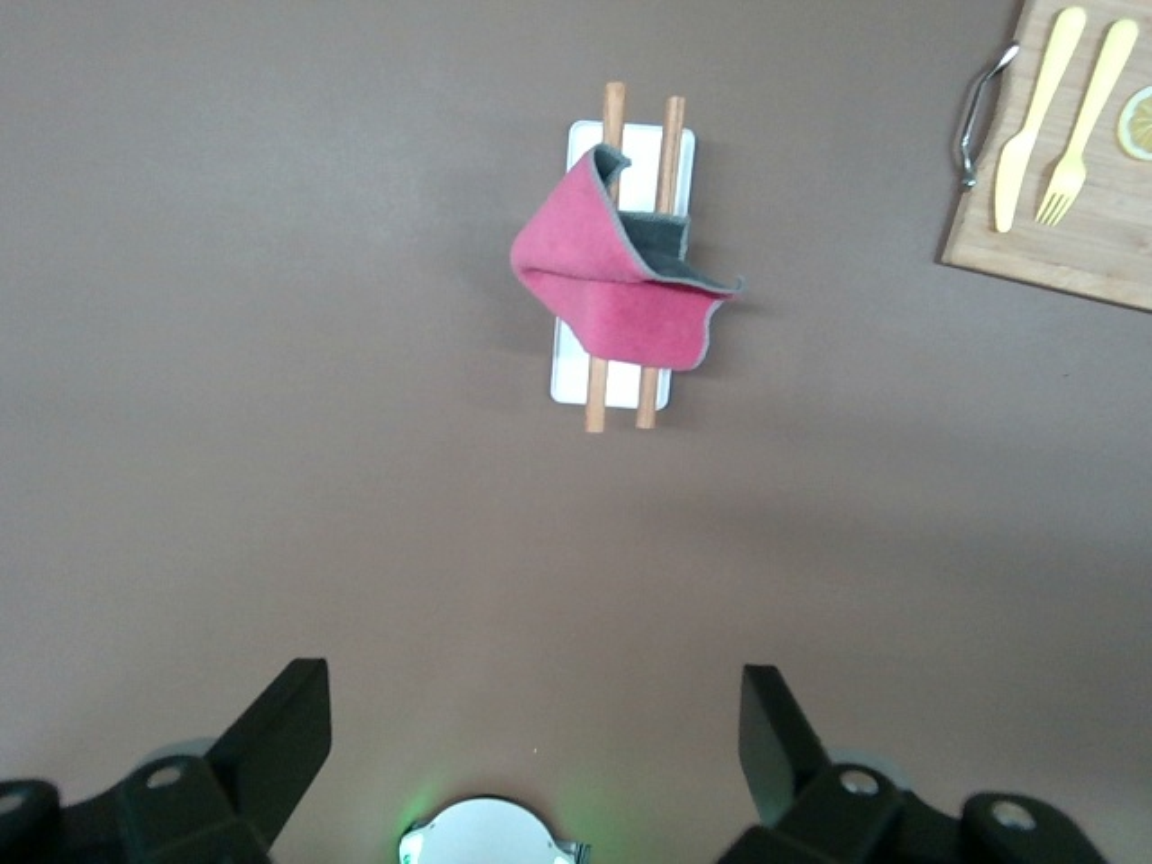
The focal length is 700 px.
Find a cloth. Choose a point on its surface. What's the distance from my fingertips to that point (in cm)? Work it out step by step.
Where the fingertips would meet: pixel (537, 703), depth: about 16.4 cm
Cloth: pixel (609, 270), depth: about 45.9 cm
Forward = object depth - fingertip depth = 45.9 - 16.4 = 29.5 cm
Right of the fingertips: about 2.9 cm
Down from the fingertips: about -17.3 cm
Distance = sqrt(forward^2 + right^2 + down^2) = sqrt(29.5^2 + 2.9^2 + (-17.3)^2) = 34.3 cm
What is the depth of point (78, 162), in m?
0.599
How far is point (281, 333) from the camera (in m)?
0.626
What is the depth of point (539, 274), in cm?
51.1
